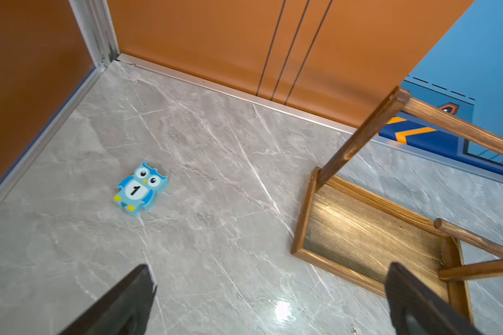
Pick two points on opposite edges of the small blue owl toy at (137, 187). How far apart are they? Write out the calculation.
Actual size ≈ 5.3 cm
Edges: (125, 178), (153, 199)
Size in pixels = √((153 − 125)² + (199 − 178)²) = 35 px
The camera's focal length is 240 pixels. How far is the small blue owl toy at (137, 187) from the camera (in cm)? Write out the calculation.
Depth = focal length × actual size ÷ size in pixels = 240 × 5.3 ÷ 35 = 36.3 cm
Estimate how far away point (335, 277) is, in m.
0.39
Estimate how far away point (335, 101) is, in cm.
56.2
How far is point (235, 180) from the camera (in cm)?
43.4
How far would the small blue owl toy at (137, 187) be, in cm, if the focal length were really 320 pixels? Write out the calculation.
Depth = focal length × actual size ÷ size in pixels = 320 × 5.3 ÷ 35 = 48.5 cm
